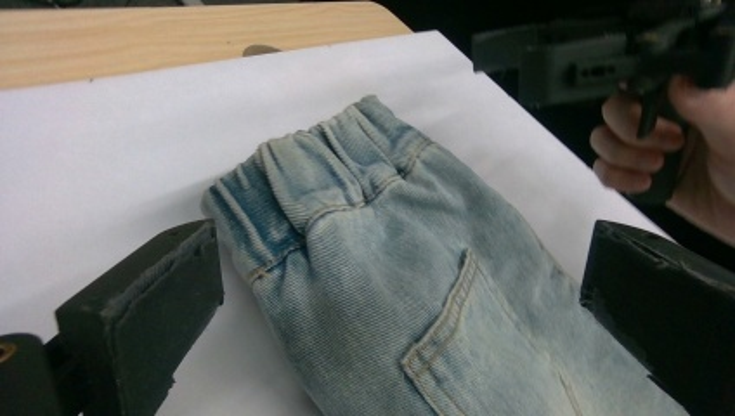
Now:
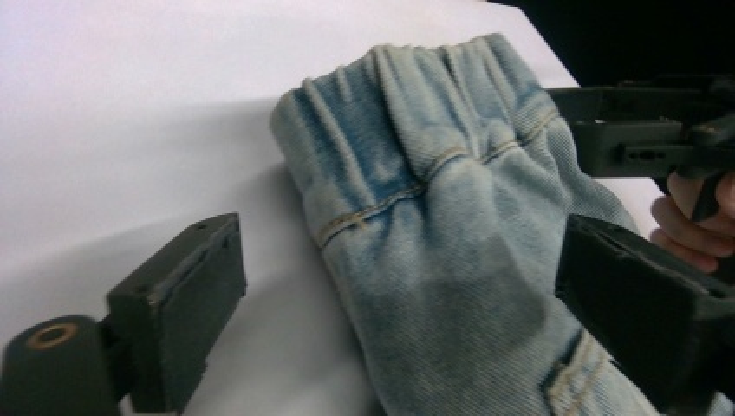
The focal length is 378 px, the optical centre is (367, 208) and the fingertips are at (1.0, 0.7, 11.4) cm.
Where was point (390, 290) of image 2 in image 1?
[289, 315]
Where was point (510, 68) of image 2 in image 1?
[378, 122]
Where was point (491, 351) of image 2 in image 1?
[359, 343]
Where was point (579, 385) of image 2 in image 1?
[428, 355]
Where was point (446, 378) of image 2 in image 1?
[336, 366]
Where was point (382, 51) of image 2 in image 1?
[266, 146]
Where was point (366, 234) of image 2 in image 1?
[270, 280]
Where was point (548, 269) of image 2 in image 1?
[416, 276]
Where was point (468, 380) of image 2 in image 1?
[349, 365]
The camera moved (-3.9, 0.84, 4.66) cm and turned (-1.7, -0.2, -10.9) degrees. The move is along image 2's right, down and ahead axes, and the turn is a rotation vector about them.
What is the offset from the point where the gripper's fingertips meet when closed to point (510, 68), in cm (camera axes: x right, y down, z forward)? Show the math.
In image 1: (378, 122)
Lens distortion: small
Corrected for the turn = (378, 122) rotated by (1.7, 0.2, 10.9) degrees = (397, 114)
Parallax in x = 397 - 510 = -113 px
Pixels from centre = 397 - 367 = 30 px
Depth = (focal length * move right - pixels from centre * move ahead) / parallax = (378 * (-3.9) - 30 * 4.66) / (-113) = (-1474.2 - 139.8) / (-113) = -1614 / (-113) = 14.3 cm
Right of the camera = (x - centre x) * depth / focal length = (510 - 367) * 14.3 / 378 = 5.4 cm
Down from the camera = (y - centre y) * depth / focal length = (68 - 208) * 14.3 / 378 = -5.3 cm
From the fingertips = (right, down, depth) - fingertips = (5.4, -5.3, 14.3) - (1.0, 0.7, 11.4) = (4.4, -6.0, 2.9) cm
Would the fingertips close on that exact spot? no
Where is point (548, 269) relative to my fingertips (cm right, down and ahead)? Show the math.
In image 1: (416, 276)
Lens distortion: small
Corrected for the turn = (416, 276) rotated by (1.7, 0.2, 10.9) degrees = (404, 273)
Parallax in x = 404 - 548 = -144 px
Pixels from centre = 404 - 367 = 37 px
Depth = (focal length * move right - pixels from centre * move ahead) / parallax = (378 * (-3.9) - 37 * 4.66) / (-144) = (-1474.2 - 172.42) / (-144) = -1646.62 / (-144) = 11.4 cm
Right of the camera = (x - centre x) * depth / focal length = (548 - 367) * 11.4 / 378 = 5.5 cm
Down from the camera = (y - centre y) * depth / focal length = (269 - 208) * 11.4 / 378 = 1.8 cm
From the fingertips = (right, down, depth) - fingertips = (5.5, 1.8, 11.4) - (1.0, 0.7, 11.4) = (4.5, 1.1, 0.0) cm
Would the fingertips close on that exact spot? maybe
